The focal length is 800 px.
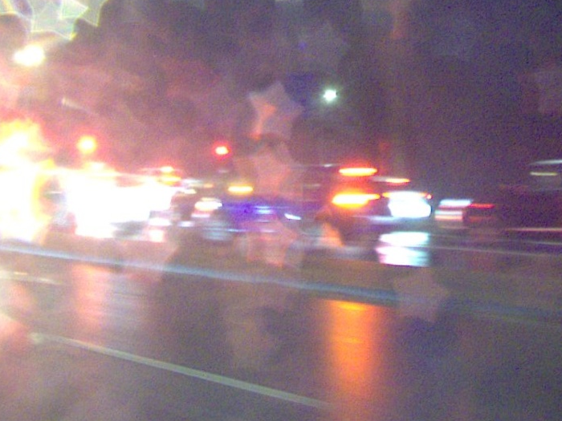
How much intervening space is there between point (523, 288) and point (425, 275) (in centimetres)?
136

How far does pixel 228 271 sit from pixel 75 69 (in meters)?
34.2

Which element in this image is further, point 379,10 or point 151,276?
point 379,10

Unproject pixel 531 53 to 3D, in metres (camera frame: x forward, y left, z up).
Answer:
(37.46, -12.04, 7.34)

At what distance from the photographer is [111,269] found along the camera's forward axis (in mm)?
12258

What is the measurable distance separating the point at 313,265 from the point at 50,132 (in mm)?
34036

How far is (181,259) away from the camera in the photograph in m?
12.3

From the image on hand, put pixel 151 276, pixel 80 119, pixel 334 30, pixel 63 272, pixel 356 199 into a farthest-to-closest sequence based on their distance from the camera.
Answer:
pixel 80 119
pixel 334 30
pixel 356 199
pixel 63 272
pixel 151 276

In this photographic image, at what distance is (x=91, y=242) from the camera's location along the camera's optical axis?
48.8 ft

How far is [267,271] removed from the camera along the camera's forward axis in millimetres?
10780

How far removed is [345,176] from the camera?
14.0 meters

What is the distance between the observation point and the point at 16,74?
41.6 m

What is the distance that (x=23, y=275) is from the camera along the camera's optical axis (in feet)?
37.7

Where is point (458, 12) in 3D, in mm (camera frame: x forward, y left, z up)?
(28507, -6488, 7024)

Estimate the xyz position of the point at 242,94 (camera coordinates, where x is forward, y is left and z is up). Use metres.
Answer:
(47.97, 2.26, 6.84)

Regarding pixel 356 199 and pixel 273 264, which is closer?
pixel 273 264

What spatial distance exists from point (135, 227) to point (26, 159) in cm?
3673

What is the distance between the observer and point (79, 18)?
41961 mm

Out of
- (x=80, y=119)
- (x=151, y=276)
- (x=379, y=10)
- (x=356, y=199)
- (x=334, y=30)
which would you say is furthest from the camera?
(x=80, y=119)

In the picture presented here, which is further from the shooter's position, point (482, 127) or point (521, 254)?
point (482, 127)

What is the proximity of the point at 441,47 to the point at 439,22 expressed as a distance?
3.66m

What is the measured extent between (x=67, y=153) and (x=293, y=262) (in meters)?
35.9

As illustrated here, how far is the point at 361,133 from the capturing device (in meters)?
53.6
